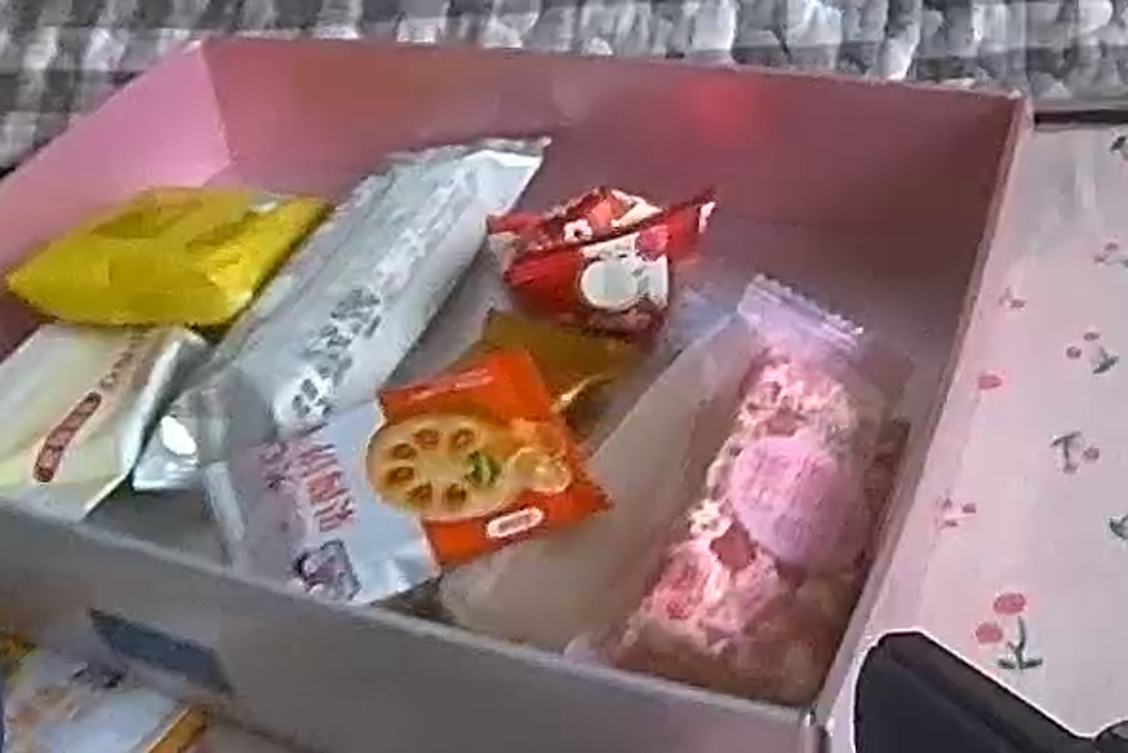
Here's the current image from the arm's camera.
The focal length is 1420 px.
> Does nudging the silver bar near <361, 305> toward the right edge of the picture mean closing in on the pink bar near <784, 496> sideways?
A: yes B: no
A
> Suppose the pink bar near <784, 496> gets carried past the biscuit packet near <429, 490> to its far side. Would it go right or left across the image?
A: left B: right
A
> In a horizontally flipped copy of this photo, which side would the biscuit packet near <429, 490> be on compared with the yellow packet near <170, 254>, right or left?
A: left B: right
A
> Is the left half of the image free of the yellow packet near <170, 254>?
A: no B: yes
A
